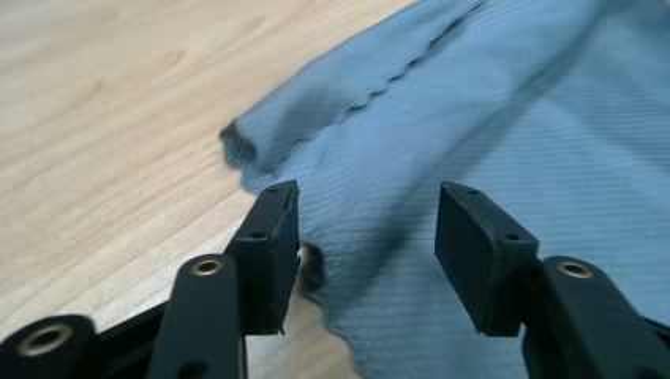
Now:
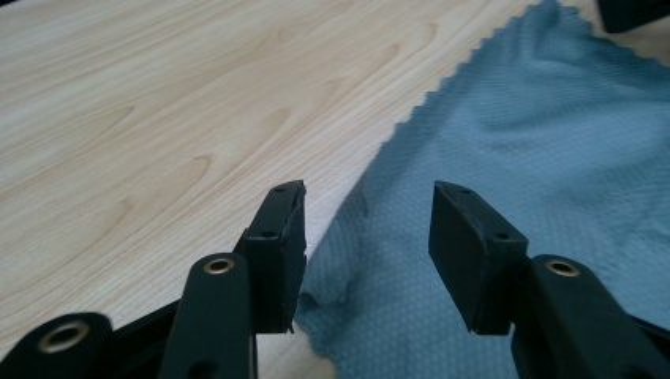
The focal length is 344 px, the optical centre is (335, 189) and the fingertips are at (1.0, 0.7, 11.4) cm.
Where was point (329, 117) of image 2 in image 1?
[300, 25]
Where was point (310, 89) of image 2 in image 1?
[286, 4]
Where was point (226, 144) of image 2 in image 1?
[199, 43]
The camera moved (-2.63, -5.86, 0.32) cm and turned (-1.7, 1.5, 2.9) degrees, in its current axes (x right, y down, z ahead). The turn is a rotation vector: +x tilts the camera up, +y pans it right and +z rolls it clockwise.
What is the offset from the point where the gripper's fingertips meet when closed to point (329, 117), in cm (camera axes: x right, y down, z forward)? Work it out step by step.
In image 1: (300, 25)
Lens distortion: small
With the camera's turn undone = (300, 25) rotated by (1.7, -1.5, -2.9) degrees = (282, 14)
Shift in y = 14 - 117 = -103 px
Pixels from centre = 14 - 189 = -175 px
Depth = (focal length * move down - pixels from centre * move ahead) / shift = (344 * (-5.86) - (-175) * 0.32) / (-103) = (-2015.84 - (-56)) / (-103) = -1959.84 / (-103) = 19.0 cm
Right of the camera = (x - centre x) * depth / focal length = (329 - 335) * 19.0 / 344 = -0.3 cm
Down from the camera = (y - centre y) * depth / focal length = (117 - 189) * 19.0 / 344 = -4.0 cm
Offset = (right, down, depth) - fingertips = (-0.3, -4.0, 19.0) - (1.0, 0.7, 11.4) = (-1.3, -4.7, 7.6) cm
Between the fingers? no
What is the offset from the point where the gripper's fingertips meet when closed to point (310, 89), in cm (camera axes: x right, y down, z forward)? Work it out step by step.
In image 1: (286, 4)
Lens distortion: small
With the camera's turn undone = (286, 4) rotated by (1.7, -1.5, -2.9) degrees = (266, -7)
Shift in y = -7 - 89 = -96 px
Pixels from centre = -7 - 189 = -196 px
Depth = (focal length * move down - pixels from centre * move ahead) / shift = (344 * (-5.86) - (-196) * 0.32) / (-96) = (-2015.84 - (-62.72)) / (-96) = -1953.12 / (-96) = 20.3 cm
Right of the camera = (x - centre x) * depth / focal length = (310 - 335) * 20.3 / 344 = -1.5 cm
Down from the camera = (y - centre y) * depth / focal length = (89 - 189) * 20.3 / 344 = -5.9 cm
Offset = (right, down, depth) - fingertips = (-1.5, -5.9, 20.3) - (1.0, 0.7, 11.4) = (-2.5, -6.6, 8.9) cm
Between the fingers? no
